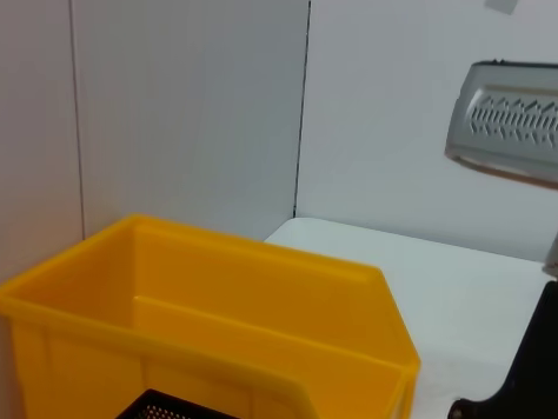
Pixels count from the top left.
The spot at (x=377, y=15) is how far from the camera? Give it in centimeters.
~75.7 cm
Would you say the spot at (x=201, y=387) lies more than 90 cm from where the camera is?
No
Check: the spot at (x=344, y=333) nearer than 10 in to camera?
No
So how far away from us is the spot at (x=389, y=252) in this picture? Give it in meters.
~0.779 m
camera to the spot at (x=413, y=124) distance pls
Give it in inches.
~31.0 in
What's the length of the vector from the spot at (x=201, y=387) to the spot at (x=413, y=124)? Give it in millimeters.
~504 mm
